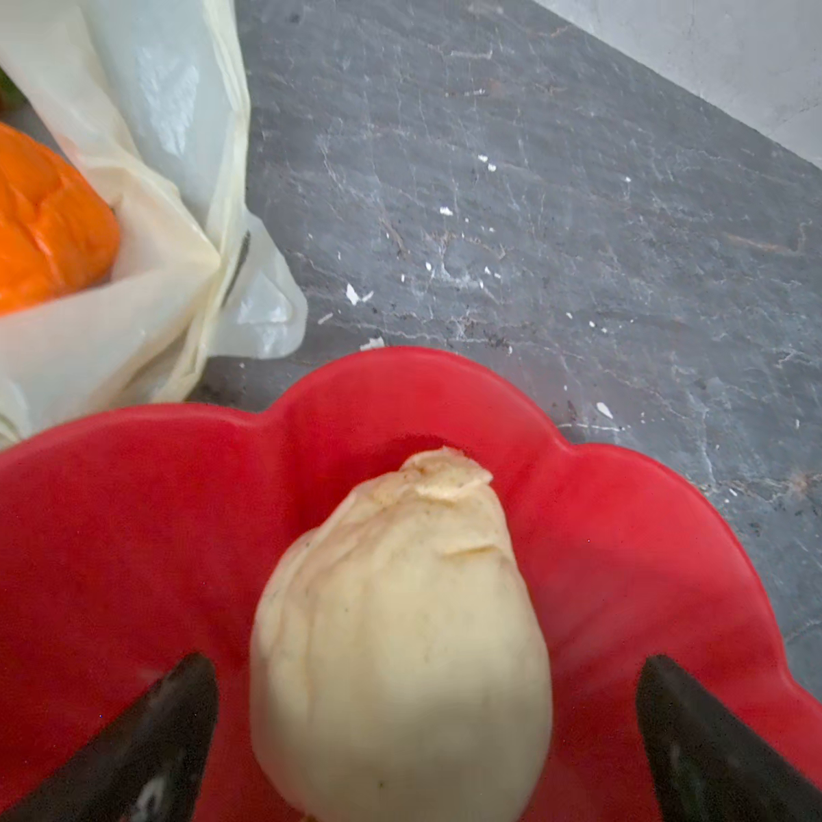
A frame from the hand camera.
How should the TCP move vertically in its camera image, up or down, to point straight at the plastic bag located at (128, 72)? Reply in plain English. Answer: To point straight at the plastic bag located at (128, 72), the robot's hand shifts in its camera picture up.
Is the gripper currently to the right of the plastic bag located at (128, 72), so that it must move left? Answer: Yes.
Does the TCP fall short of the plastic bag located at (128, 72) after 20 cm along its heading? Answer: No.
